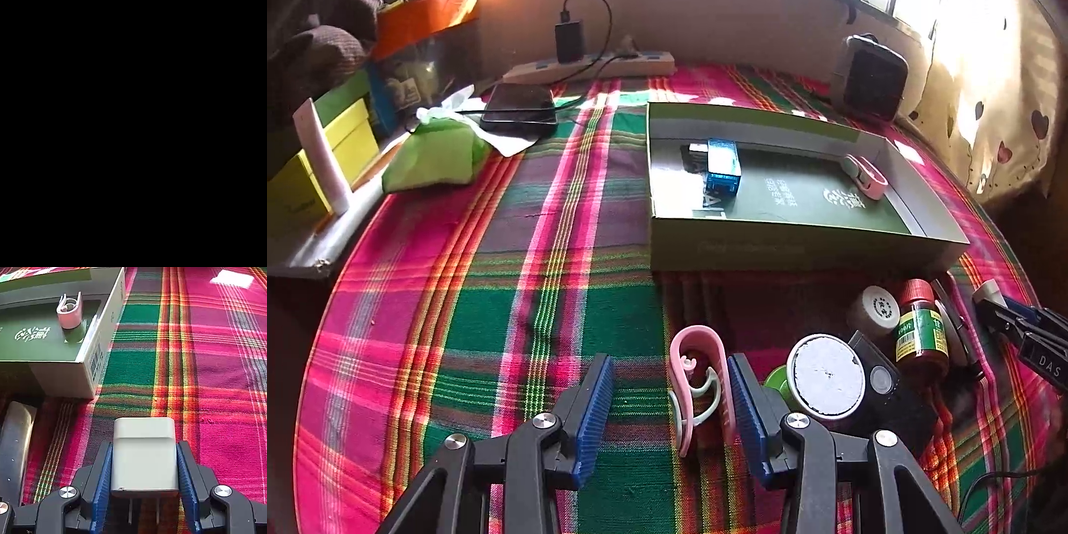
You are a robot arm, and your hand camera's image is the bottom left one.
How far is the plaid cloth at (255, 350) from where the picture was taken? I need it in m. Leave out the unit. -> 0.181
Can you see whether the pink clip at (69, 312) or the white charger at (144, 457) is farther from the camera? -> pink clip
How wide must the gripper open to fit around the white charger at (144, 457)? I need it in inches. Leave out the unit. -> 1.2
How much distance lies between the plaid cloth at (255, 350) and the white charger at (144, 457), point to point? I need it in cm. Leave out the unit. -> 14.0
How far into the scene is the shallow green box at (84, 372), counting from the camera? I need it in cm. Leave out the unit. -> 13.3
